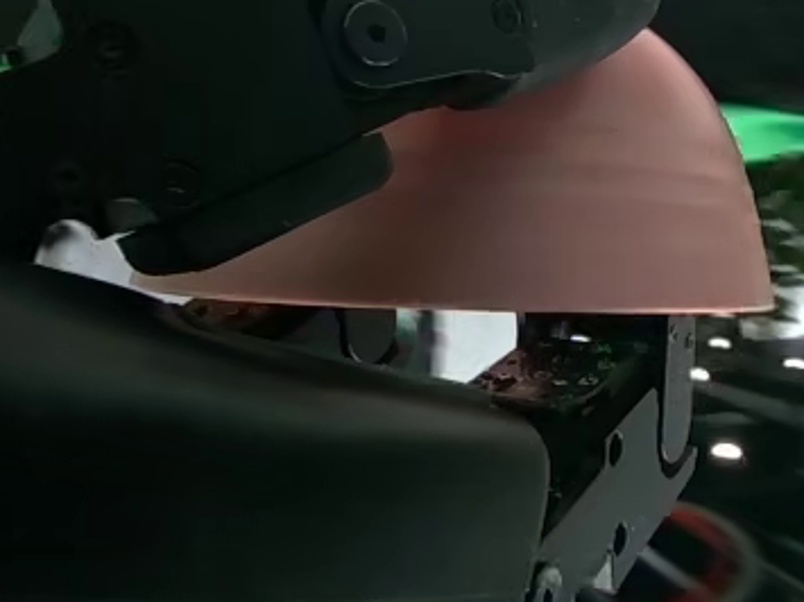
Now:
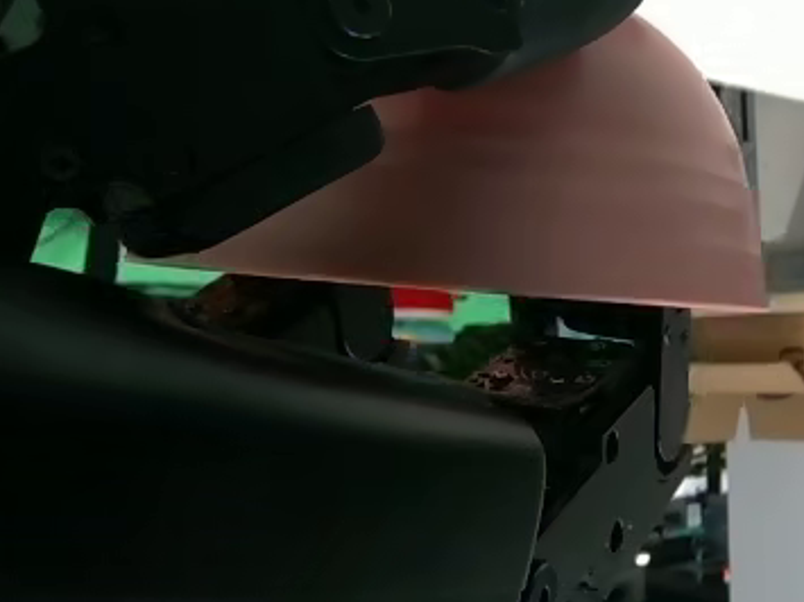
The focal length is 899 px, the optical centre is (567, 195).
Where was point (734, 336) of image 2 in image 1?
out of view
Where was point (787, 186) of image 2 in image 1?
out of view
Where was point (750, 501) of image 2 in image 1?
out of view
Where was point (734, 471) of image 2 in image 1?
out of view
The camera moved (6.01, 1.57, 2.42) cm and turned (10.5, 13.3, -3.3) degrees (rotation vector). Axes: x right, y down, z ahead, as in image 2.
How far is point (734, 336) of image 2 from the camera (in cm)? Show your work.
In image 1: out of view, so can't triangulate
Estimated depth ≈ 208.7 cm
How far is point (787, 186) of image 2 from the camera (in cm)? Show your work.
In image 1: out of view, so can't triangulate
Estimated depth ≈ 198.8 cm
